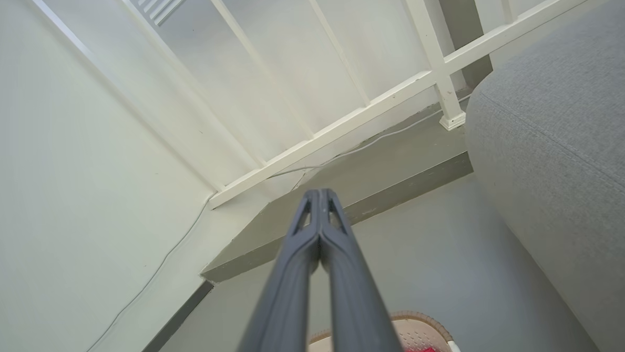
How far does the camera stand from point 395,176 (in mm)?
727

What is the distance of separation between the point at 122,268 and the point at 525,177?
1.02 meters

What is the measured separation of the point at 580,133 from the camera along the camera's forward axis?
226mm

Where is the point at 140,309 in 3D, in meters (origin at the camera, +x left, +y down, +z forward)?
(0.573, 0.445, 0.833)

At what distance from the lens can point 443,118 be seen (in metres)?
0.77

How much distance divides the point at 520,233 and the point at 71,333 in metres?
1.14

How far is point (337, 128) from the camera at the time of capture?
29.62 inches

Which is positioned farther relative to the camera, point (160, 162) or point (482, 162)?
point (160, 162)

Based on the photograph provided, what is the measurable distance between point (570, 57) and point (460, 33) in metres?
0.65

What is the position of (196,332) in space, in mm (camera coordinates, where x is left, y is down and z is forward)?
(383, 518, 831)

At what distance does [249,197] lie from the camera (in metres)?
1.02

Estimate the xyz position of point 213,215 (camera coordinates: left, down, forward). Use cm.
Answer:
(36.6, 14.9, 94.5)

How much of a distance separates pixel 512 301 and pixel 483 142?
281mm

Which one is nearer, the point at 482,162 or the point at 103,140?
the point at 482,162

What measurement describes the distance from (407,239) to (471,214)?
0.510 ft

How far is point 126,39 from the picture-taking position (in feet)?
2.48

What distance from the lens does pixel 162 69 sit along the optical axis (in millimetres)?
812

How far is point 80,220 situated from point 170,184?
10.12 inches

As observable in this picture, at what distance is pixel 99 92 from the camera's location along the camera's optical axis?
727 millimetres

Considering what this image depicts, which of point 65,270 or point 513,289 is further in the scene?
point 65,270

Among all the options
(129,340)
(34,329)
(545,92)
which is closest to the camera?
(545,92)

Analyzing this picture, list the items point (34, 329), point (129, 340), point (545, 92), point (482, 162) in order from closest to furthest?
point (545, 92), point (482, 162), point (34, 329), point (129, 340)

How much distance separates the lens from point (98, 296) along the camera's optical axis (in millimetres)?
757
